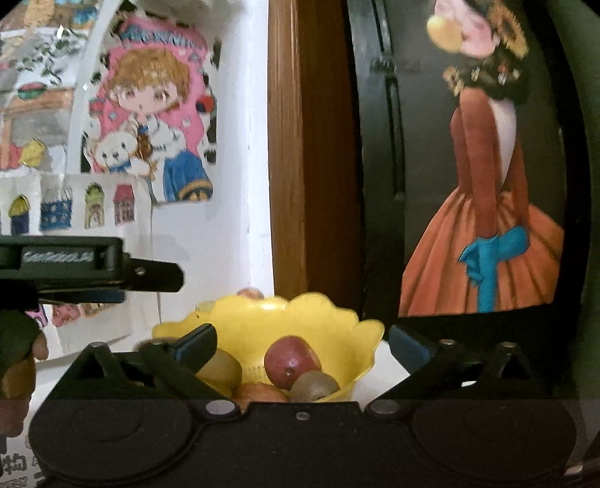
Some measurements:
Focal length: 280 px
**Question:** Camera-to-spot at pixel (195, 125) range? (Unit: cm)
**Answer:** 45 centimeters

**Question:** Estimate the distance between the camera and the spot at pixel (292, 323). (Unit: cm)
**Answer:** 34 centimeters

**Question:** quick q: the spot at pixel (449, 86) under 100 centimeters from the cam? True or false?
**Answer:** True

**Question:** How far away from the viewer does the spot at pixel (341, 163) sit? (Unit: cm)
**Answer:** 60 centimeters

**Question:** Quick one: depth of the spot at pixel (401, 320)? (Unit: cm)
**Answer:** 72 centimeters

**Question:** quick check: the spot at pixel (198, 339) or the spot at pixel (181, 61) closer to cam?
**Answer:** The spot at pixel (198, 339)

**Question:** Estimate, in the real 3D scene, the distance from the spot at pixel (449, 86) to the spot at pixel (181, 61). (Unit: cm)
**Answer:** 65 centimeters

